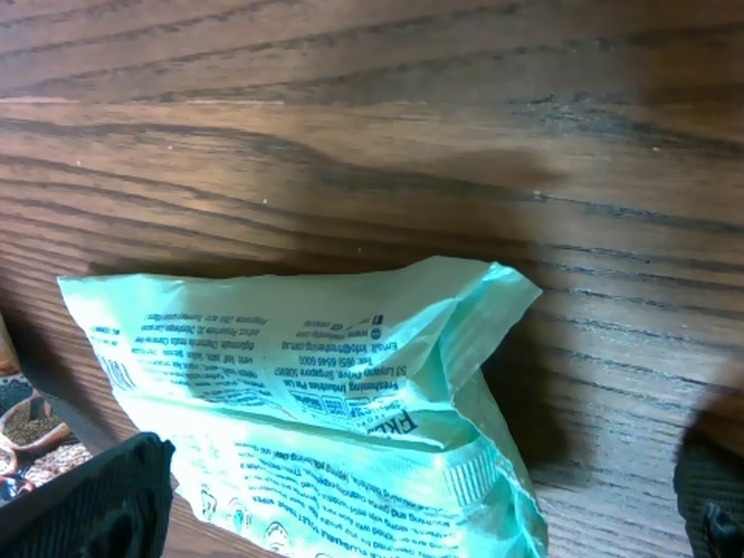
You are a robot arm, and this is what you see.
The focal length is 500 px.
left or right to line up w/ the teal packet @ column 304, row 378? left
